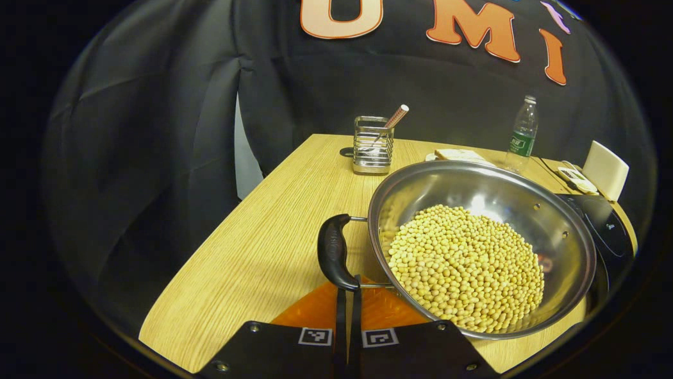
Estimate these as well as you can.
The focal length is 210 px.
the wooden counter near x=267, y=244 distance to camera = 232 mm
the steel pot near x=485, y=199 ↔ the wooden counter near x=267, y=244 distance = 319 mm
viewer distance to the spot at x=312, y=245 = 235 mm
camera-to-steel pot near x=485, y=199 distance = 256 mm
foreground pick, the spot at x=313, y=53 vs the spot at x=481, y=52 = the spot at x=481, y=52
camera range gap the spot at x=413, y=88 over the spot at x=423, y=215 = 289 mm
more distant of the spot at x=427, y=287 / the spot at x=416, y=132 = the spot at x=416, y=132
